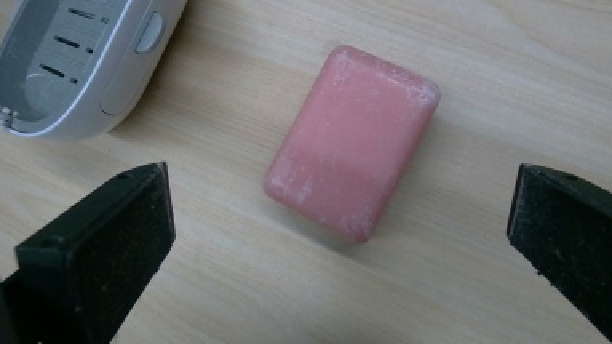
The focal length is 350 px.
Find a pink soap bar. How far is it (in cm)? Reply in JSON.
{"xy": [363, 120], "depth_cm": 14.5}
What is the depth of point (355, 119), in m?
0.146
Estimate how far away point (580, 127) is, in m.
0.157
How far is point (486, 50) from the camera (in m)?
0.169
